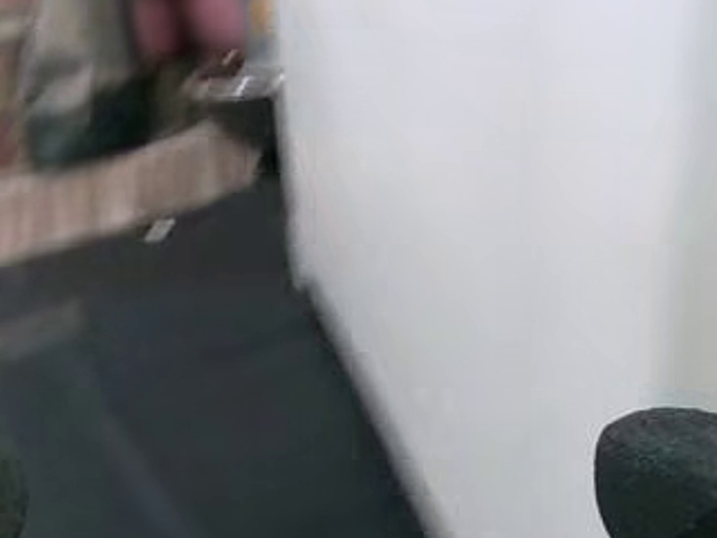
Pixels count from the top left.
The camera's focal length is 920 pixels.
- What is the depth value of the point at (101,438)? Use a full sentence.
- The estimated depth of the point at (101,438) from the camera is 49.0 cm.
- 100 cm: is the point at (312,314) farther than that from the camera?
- no
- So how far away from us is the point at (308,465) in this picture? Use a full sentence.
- The estimated depth of the point at (308,465) from the camera is 43.5 cm.
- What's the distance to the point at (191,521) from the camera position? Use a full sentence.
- The point at (191,521) lies at roughly 40.9 cm from the camera.
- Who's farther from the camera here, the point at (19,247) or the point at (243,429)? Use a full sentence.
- Ranking the point at (19,247) and the point at (243,429) by depth, the farther comes out as the point at (19,247).
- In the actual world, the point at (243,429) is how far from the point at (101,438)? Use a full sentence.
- The estimated distance from the point at (101,438) to the point at (243,429) is 8.4 cm.
